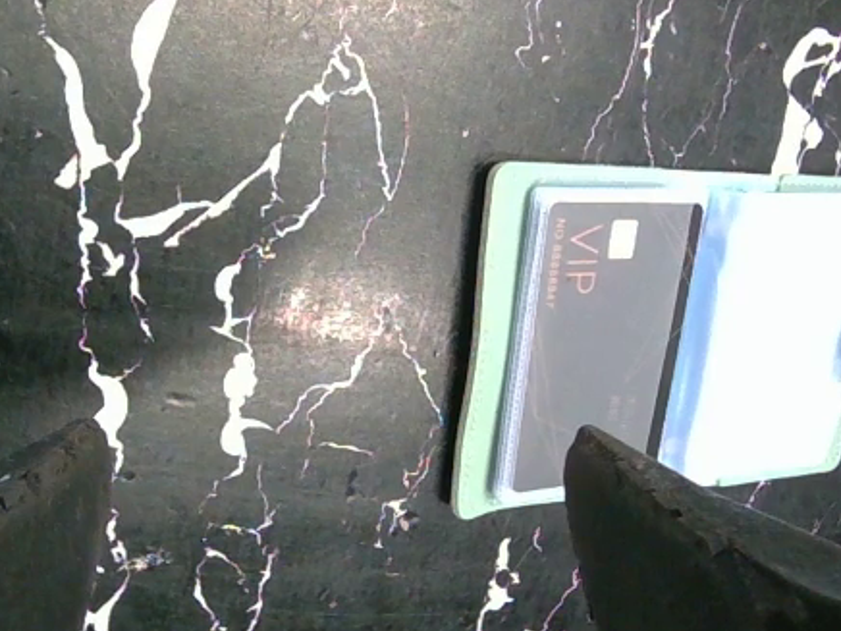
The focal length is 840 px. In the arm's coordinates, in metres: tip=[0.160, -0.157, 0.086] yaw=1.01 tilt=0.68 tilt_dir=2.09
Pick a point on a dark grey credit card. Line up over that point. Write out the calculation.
Dark grey credit card: at (616, 247)
Spot straight below the gripper: (238, 337)
Offset right in the image: about 0.106 m
Offset up in the image: about 0.019 m
Image right, in the arm's axes = (cos(yaw), sin(yaw)) = (cos(1.01), sin(1.01)) = (0.532, 0.847)
Image up, in the arm's axes = (-sin(yaw), cos(yaw)) = (-0.847, 0.532)
Move = offset right * image right + offset up * image up = 0.106 * (0.532, 0.847) + 0.019 * (-0.847, 0.532) = (0.040, 0.100) m
Goal = tip + move = (0.160, -0.157) + (0.040, 0.100) = (0.200, -0.057) m
Distance to move = sqrt(0.040^2 + 0.100^2) = 0.108 m
Lined up before the move (within 0.02 m)? 0.108 >= 0.02, so no
